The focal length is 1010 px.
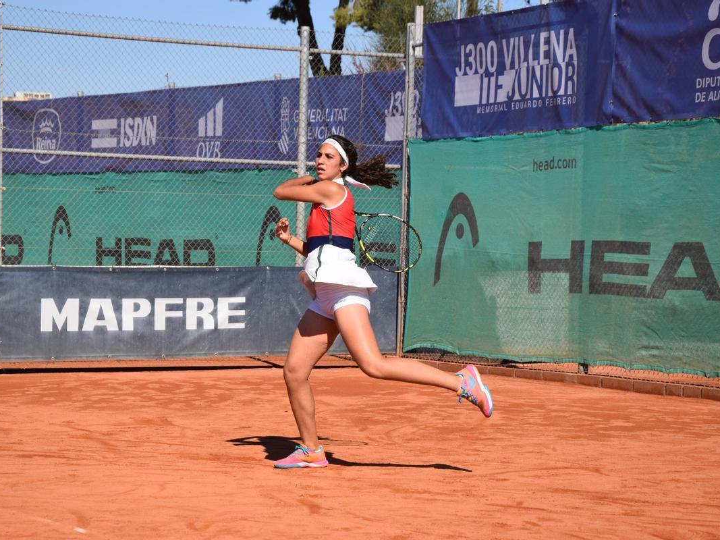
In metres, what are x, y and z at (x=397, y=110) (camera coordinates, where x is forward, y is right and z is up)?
(14.59, 0.54, 2.29)

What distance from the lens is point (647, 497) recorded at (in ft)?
17.5

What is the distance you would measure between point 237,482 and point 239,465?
55 centimetres

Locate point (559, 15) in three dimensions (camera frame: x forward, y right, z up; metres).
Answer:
(10.52, 2.07, 2.64)

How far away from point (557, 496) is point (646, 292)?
4841 millimetres

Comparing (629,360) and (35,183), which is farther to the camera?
(35,183)

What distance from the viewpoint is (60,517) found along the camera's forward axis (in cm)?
464

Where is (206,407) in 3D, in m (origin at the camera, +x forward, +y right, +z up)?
(8.57, -1.30, -1.16)

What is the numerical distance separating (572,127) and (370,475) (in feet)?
18.8

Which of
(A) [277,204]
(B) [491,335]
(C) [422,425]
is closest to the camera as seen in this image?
(C) [422,425]

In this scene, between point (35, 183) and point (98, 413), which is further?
point (35, 183)

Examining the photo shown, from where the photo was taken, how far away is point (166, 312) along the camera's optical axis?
36.4 ft

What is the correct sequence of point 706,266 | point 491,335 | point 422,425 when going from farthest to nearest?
point 491,335, point 706,266, point 422,425

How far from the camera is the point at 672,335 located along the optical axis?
377 inches

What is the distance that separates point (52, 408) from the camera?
328 inches

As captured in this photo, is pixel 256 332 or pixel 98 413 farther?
pixel 256 332

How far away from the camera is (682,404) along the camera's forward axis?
9097mm

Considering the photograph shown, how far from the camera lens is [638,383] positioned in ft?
32.7

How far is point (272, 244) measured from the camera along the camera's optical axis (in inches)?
603

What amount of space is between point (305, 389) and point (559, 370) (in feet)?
18.2

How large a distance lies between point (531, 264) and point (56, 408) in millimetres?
5044

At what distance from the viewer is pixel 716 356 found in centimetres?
926

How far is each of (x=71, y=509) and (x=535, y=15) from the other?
780 centimetres
